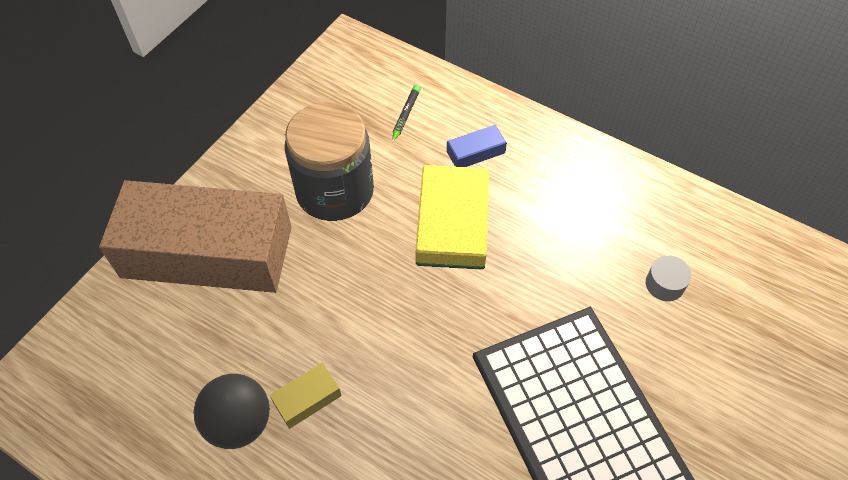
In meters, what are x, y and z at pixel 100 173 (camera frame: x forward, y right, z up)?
(2.003, -0.825, 0.170)

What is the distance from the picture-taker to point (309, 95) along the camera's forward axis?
95.2 centimetres

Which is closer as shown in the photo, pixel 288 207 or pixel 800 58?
pixel 288 207

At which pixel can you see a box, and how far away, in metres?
(198, 236), 0.771 metres

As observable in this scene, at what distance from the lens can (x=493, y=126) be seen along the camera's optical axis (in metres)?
0.897

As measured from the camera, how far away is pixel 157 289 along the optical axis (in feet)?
2.664

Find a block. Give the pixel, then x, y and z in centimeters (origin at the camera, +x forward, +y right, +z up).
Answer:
[305,395], at (72.9, -11.0, -14.4)

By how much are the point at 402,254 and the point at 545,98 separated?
0.645m

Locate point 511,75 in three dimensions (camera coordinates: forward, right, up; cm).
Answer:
(137.8, 15.3, 28.9)

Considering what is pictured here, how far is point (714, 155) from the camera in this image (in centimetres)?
125.4

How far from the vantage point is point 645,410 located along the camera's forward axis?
728mm

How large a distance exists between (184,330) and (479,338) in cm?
29.5

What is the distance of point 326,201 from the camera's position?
81.8cm

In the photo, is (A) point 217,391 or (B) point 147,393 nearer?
(A) point 217,391

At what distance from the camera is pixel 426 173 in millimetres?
853

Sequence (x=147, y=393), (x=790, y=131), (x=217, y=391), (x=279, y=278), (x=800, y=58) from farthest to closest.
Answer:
(x=790, y=131), (x=800, y=58), (x=279, y=278), (x=147, y=393), (x=217, y=391)

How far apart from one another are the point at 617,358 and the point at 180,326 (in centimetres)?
43.3

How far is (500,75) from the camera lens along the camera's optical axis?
1.394 m

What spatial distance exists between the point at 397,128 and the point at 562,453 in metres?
0.412
